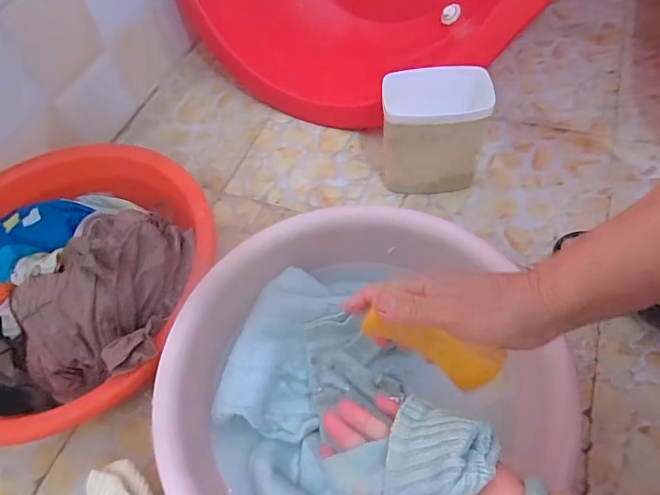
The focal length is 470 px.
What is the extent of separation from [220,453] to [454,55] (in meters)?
0.614

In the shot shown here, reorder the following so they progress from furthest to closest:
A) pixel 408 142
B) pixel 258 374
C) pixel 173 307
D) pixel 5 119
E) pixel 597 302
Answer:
pixel 5 119
pixel 408 142
pixel 173 307
pixel 258 374
pixel 597 302

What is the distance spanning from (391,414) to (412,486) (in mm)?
192

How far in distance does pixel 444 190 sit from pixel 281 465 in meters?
0.469

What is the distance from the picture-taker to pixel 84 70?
786 mm

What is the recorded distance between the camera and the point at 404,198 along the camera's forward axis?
750 millimetres

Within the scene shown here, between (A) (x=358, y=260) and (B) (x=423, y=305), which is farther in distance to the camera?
(A) (x=358, y=260)

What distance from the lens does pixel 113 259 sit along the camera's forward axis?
51.5 cm

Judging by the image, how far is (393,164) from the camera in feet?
2.338

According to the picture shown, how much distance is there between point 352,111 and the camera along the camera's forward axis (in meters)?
0.802

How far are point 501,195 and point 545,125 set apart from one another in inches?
7.42

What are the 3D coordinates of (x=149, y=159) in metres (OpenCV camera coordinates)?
(-0.248, -0.121, 0.647)

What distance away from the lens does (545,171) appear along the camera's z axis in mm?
755

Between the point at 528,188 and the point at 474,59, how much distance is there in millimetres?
216

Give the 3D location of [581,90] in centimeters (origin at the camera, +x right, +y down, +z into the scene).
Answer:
(44.5, -27.9, 83.2)

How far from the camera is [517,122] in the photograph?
0.811 m

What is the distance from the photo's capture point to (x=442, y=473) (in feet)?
0.977

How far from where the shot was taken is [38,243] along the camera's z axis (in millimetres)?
605

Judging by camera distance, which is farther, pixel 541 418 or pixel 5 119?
pixel 5 119

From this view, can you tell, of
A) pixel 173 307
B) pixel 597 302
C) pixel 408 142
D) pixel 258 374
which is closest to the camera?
pixel 597 302

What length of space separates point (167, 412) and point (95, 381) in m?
0.140

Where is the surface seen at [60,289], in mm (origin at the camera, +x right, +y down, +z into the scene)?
(-298, 46, 519)

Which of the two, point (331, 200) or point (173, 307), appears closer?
point (173, 307)
